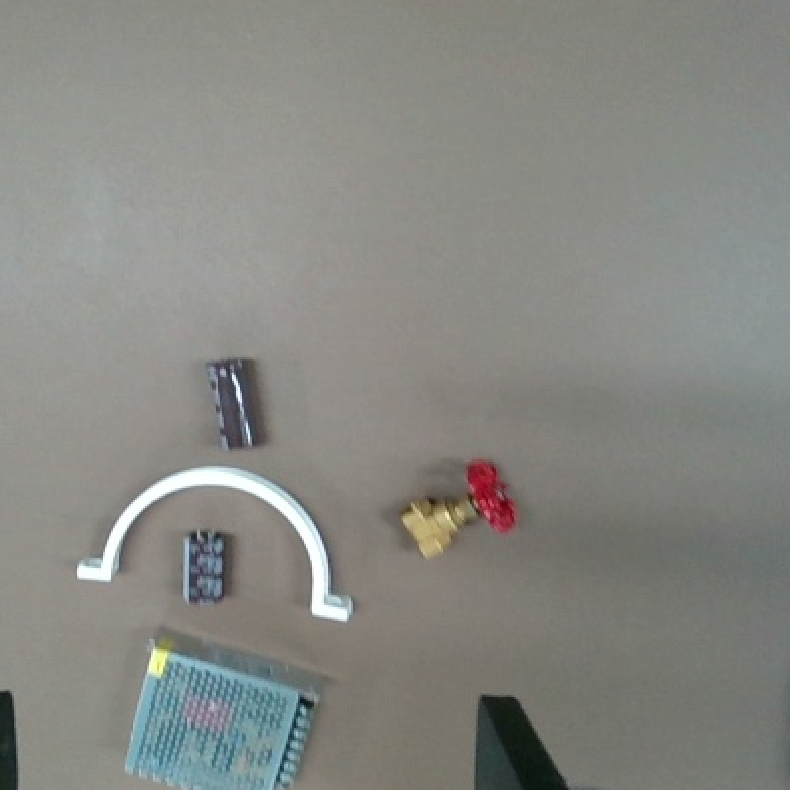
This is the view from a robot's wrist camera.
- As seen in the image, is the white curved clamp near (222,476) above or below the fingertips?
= above
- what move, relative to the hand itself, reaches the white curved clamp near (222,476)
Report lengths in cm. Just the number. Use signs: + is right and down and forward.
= [-4.0, -0.6, 38.2]
